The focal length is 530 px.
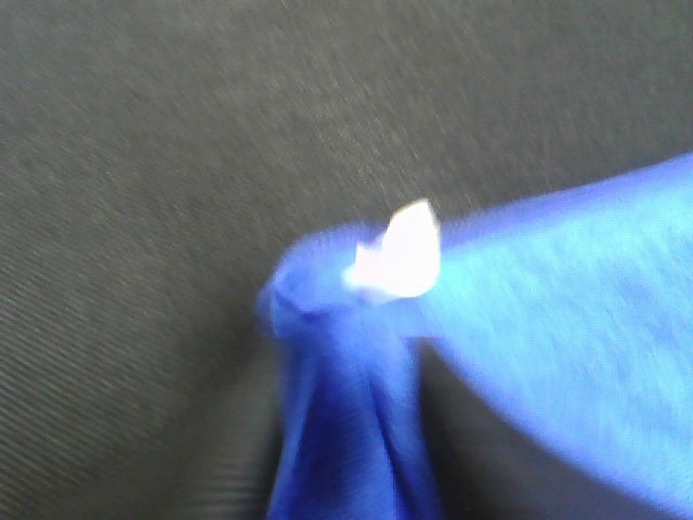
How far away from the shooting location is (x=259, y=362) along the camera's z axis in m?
0.104

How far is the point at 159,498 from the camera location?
0.066m

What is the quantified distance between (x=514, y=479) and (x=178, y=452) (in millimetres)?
46

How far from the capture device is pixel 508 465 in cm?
7.7

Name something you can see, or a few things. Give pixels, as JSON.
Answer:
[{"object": "white tag", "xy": [400, 259]}]

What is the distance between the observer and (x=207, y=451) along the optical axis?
0.083 m

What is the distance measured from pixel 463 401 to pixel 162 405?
83mm

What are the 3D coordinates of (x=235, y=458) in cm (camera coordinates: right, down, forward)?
(-1.7, 3.5, 8.5)

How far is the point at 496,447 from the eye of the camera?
0.082 m

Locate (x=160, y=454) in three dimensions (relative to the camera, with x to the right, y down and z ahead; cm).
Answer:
(-2.5, 3.0, 7.3)

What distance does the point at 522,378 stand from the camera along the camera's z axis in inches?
5.65

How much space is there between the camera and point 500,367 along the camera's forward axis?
144 mm

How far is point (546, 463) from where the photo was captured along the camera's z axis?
0.236ft
